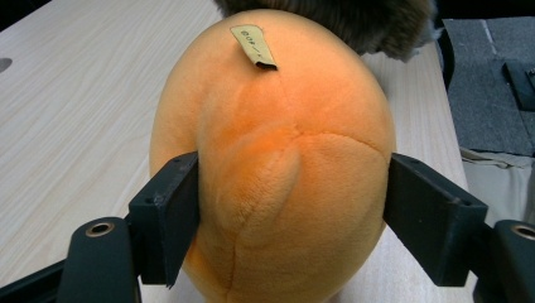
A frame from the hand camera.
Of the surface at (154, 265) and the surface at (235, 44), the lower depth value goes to the surface at (154, 265).
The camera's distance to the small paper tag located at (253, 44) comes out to 84 mm.
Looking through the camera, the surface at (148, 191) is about 69 mm away.
